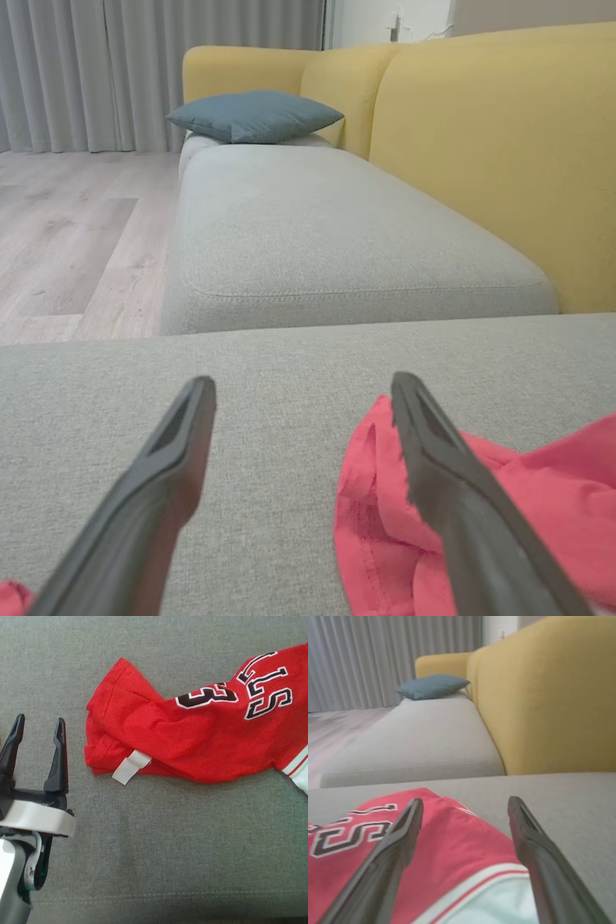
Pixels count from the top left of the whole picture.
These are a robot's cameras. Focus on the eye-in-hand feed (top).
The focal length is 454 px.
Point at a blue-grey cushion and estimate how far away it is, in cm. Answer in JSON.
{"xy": [254, 115], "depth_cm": 151.5}
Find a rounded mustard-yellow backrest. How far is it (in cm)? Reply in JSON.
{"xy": [589, 163], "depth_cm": 63.7}
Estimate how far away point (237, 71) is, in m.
2.450
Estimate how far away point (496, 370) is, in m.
0.351
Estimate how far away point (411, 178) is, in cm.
120.1
